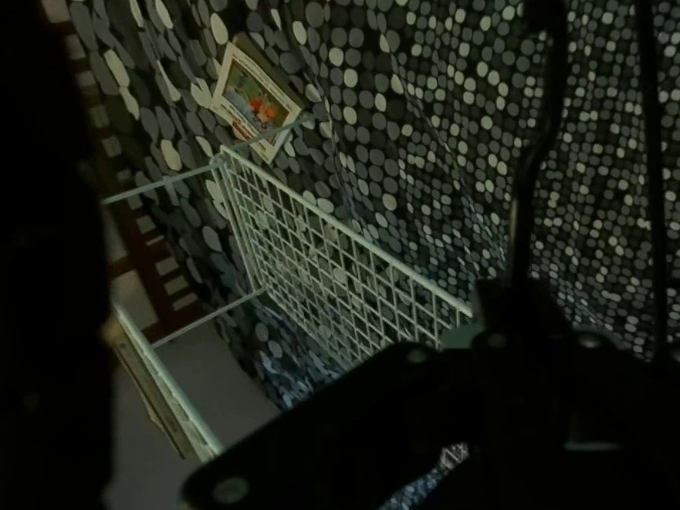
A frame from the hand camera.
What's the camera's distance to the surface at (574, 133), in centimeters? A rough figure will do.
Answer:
46 centimeters
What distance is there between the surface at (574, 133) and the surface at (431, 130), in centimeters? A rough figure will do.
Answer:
19 centimeters
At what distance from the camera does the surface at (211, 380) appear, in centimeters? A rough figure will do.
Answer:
215 centimeters
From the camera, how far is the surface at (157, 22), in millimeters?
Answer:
1114 millimeters
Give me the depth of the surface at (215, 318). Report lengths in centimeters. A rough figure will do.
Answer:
205 centimeters
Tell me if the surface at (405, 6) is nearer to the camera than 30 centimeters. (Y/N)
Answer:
N
